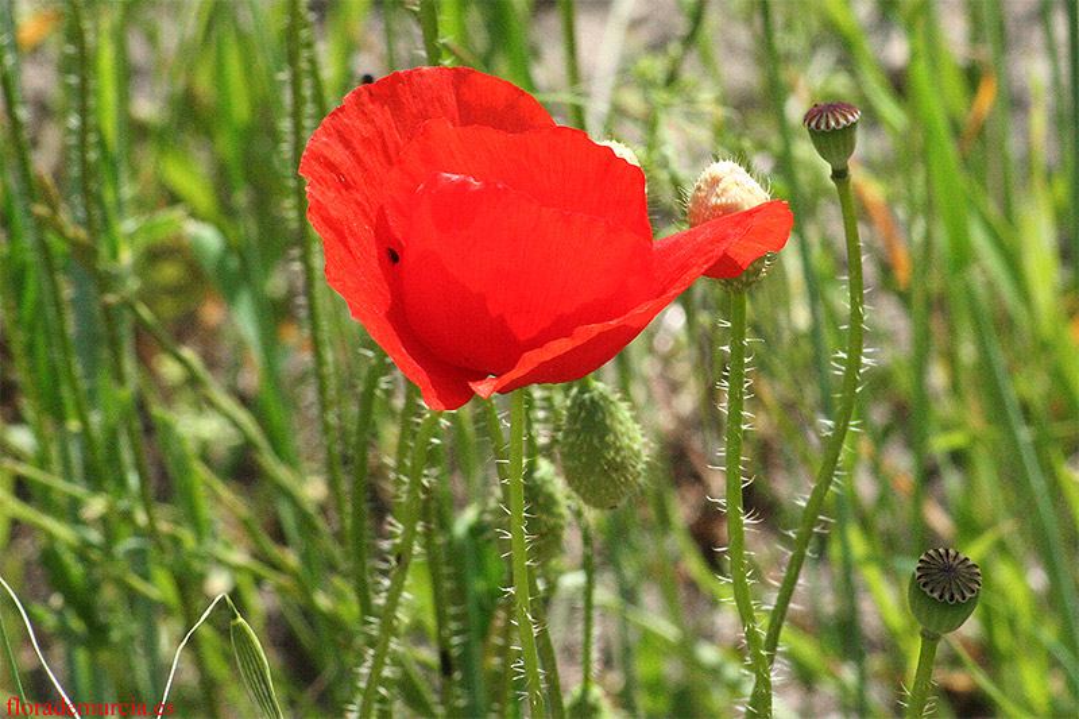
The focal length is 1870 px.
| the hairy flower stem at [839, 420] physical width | 2 mm |
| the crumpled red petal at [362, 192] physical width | 37 mm |
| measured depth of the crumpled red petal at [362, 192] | 254 mm |
